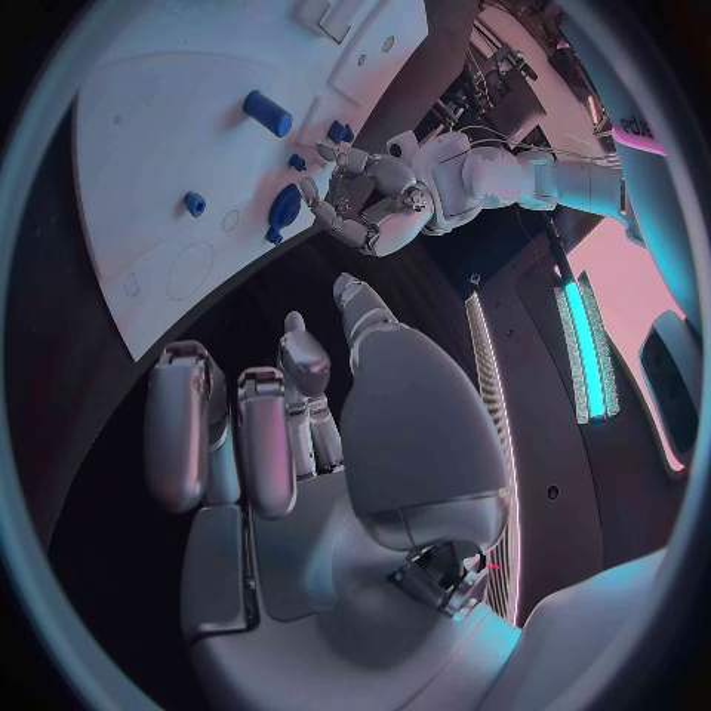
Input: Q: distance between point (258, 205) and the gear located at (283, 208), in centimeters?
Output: 4.5
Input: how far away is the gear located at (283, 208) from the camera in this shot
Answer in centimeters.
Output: 24.2
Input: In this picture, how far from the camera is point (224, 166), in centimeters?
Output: 12.2
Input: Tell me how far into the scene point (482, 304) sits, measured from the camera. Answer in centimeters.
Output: 299.5
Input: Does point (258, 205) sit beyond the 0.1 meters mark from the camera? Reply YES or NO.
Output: YES
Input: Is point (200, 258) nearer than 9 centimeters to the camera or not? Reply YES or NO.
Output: NO
